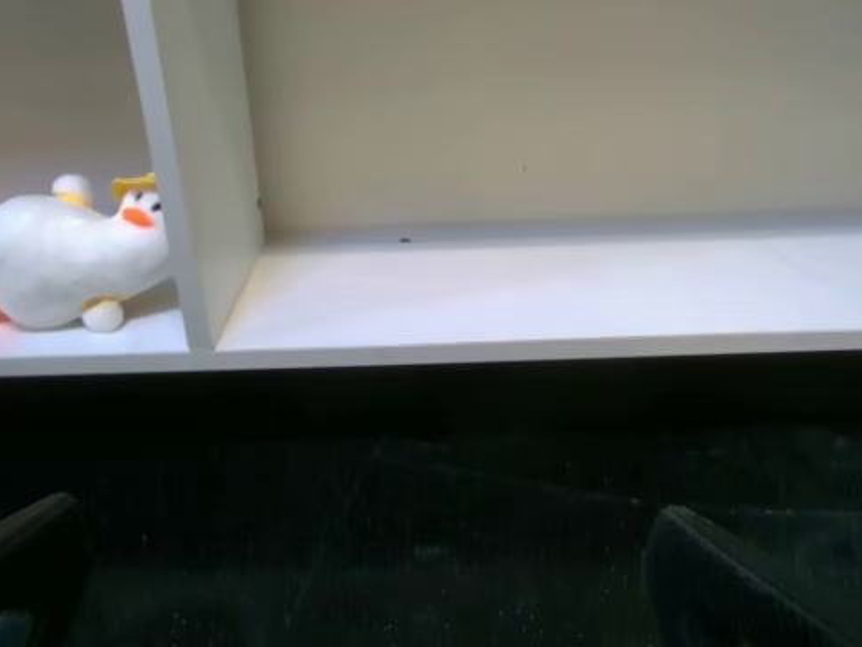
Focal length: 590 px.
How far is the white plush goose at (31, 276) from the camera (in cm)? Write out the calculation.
Real size ≈ 7.4 cm
Edges: (28, 196), (33, 327)
Apparent size = sqrt((33 - 28)^2 + (327 - 196)^2) = 131 px
Distance = focal length * real size / apparent size = 590 * 7.4 / 131 = 33.3 cm
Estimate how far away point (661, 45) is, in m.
0.415
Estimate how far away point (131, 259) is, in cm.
32.0
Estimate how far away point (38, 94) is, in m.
0.403
